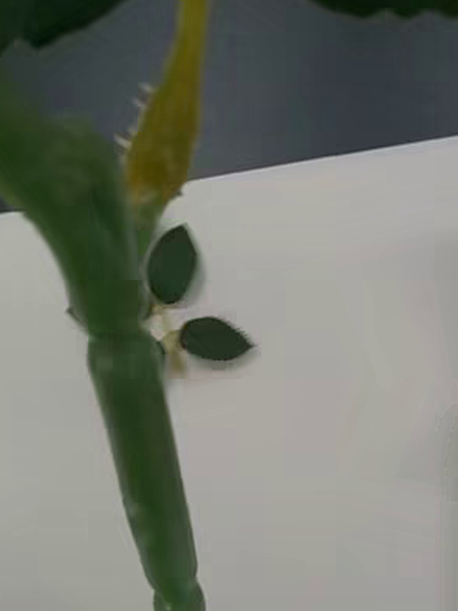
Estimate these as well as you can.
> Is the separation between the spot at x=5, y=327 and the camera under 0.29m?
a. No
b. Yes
a.
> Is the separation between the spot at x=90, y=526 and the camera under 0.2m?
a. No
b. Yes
a.
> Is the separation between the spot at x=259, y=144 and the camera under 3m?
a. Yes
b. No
a.
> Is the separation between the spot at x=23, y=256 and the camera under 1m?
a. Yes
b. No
a.
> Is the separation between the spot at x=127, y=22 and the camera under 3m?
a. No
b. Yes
b.
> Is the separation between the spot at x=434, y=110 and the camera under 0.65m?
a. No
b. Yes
a.
